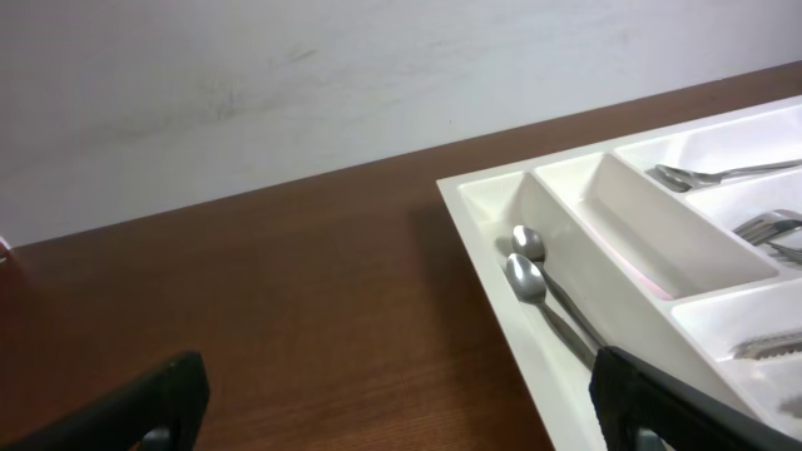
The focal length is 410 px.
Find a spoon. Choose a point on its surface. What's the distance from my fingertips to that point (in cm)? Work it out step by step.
Where the fingertips would meet: at (398, 370), depth ≈ 9.5 cm
Spoon: at (524, 276), depth ≈ 32.3 cm
Forward = object depth - fingertip depth = 32.3 - 9.5 = 22.8 cm
Right of the fingertips ≈ 9.8 cm
Down from the fingertips ≈ 0.6 cm
Straight-line distance = √(forward² + right² + down²) = √(22.8² + 9.8² + 0.6²) = 24.8 cm
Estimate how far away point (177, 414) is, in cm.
8.3
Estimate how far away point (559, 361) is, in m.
0.276
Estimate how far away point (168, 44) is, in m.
0.515
